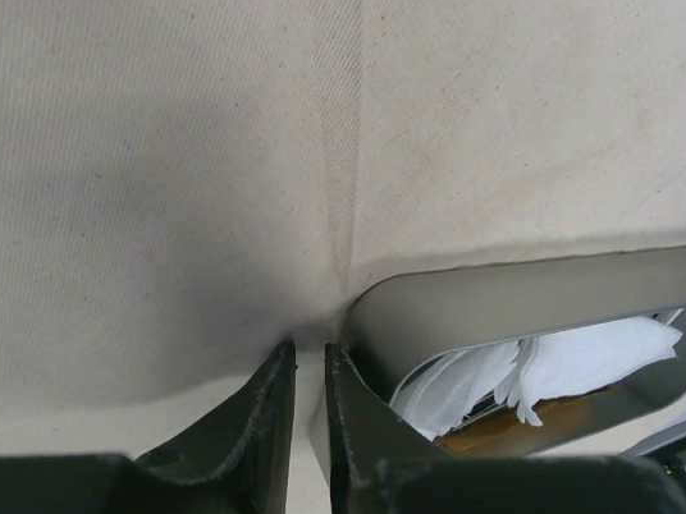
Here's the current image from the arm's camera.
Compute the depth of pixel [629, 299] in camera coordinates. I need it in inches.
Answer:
I'd say 6.3 inches.
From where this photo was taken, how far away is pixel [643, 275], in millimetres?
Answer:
The depth is 176 millimetres.
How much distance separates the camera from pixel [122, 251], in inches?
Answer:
Pixel [122, 251] sits about 4.1 inches away.
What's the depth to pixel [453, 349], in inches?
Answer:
Roughly 4.9 inches.
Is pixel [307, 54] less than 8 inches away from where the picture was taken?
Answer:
Yes
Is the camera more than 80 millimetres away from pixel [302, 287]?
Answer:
Yes
